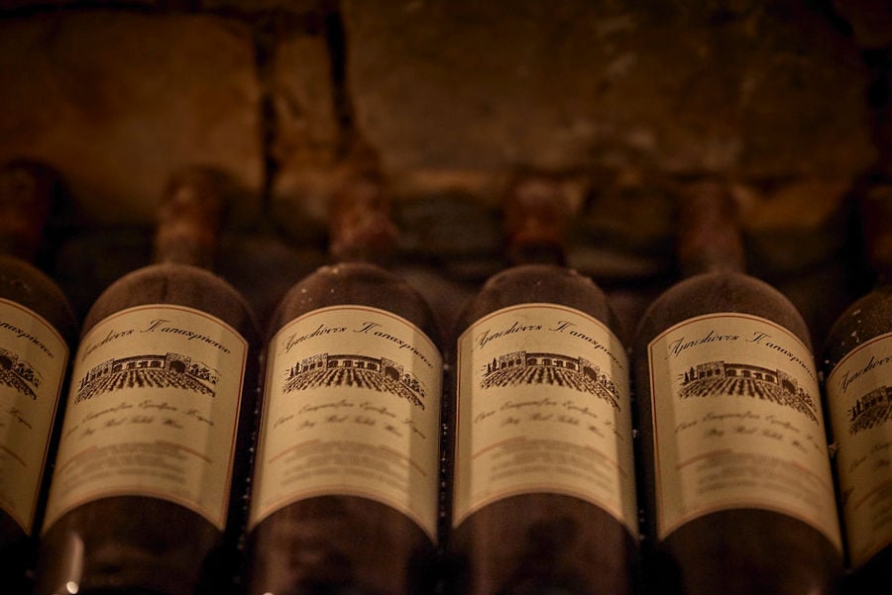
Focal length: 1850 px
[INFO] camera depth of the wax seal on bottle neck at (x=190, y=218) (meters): 0.904
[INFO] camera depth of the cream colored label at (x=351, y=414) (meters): 0.791
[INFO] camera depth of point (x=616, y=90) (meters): 0.935
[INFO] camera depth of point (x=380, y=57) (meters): 0.928
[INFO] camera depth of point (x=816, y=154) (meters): 0.948
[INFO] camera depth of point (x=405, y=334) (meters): 0.828
